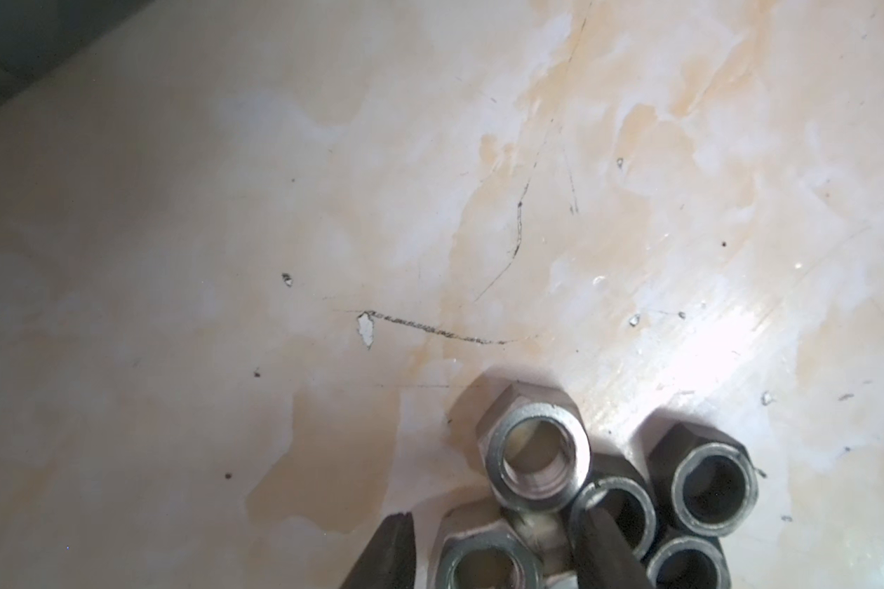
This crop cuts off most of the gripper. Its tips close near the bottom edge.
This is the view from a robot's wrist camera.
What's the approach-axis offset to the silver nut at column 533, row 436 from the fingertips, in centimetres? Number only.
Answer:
2.4
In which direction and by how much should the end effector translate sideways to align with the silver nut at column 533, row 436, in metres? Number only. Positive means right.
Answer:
0.011
